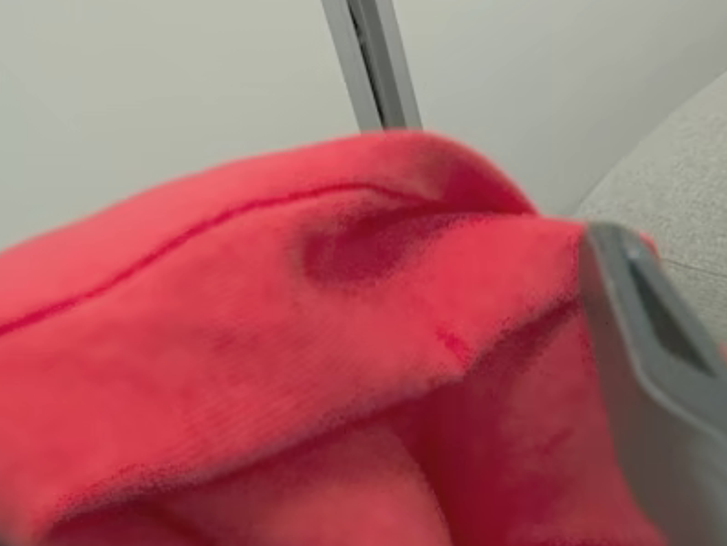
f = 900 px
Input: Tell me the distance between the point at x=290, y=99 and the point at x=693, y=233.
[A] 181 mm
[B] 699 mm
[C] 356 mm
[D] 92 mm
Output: [C] 356 mm
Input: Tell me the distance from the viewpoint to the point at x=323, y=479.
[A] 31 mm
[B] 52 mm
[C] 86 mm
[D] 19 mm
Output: [C] 86 mm
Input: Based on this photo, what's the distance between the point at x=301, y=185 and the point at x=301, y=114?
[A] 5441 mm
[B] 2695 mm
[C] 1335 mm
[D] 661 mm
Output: [D] 661 mm
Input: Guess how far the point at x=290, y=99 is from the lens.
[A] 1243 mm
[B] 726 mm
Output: [B] 726 mm
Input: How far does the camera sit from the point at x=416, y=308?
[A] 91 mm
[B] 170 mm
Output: [A] 91 mm
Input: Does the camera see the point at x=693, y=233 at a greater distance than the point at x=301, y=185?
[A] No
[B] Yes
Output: [B] Yes
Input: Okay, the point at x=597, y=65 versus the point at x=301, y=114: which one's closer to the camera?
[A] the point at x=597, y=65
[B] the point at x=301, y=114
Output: [B] the point at x=301, y=114
